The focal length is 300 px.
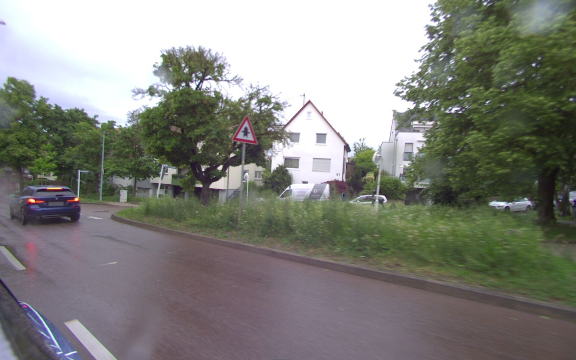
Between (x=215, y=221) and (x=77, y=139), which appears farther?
(x=77, y=139)

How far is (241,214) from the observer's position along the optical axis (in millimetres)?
8662

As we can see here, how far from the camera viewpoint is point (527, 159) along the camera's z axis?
768 centimetres

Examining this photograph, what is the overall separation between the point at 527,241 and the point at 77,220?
1339cm

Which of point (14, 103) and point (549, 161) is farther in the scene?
point (14, 103)

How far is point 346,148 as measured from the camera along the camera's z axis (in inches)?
1288

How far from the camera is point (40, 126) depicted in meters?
37.3

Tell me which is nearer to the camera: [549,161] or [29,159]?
[549,161]

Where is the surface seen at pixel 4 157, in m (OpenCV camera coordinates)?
(-30.89, -2.33, 33.19)

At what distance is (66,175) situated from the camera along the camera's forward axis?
42.9 m

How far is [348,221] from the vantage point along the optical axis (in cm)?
631

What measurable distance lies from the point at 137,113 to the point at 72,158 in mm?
31700

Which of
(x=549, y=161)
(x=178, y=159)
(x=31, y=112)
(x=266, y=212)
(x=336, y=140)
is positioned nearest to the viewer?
(x=266, y=212)

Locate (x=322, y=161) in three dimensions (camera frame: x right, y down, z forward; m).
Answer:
(4.29, -1.91, 33.23)

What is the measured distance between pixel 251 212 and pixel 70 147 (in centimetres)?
3902

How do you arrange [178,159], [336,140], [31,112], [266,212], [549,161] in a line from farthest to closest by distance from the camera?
[31,112], [336,140], [178,159], [549,161], [266,212]

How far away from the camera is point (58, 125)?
37.5m

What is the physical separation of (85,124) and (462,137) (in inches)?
1463

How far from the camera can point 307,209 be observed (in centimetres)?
759

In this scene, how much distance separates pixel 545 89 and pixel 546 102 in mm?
1879

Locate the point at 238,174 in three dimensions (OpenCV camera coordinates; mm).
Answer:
(-5694, -550, 37791)

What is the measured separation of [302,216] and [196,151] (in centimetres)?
595

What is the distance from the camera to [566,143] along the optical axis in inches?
314
